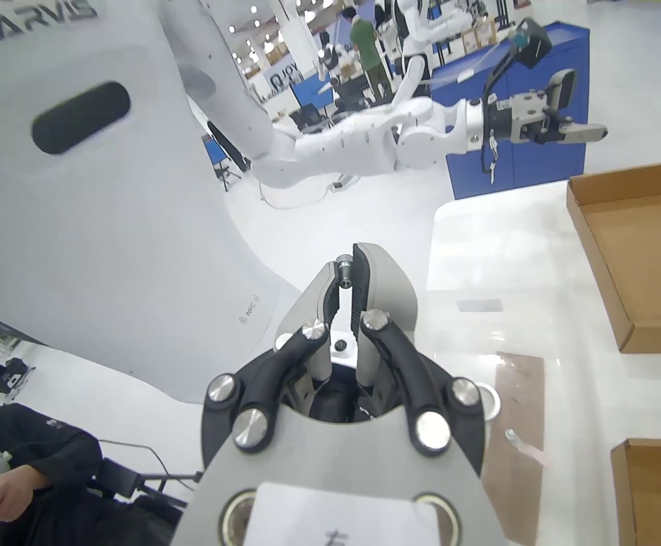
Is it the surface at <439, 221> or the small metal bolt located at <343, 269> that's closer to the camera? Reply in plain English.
It looks like the small metal bolt located at <343, 269> is nearer.
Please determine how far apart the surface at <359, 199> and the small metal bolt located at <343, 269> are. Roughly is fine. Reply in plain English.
That's roughly 87 inches.
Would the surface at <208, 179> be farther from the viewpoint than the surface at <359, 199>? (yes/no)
no
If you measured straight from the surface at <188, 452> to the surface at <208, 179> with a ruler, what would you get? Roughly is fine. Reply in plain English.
Around 63 inches.
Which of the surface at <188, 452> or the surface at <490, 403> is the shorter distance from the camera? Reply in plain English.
Looks like the surface at <490, 403>.
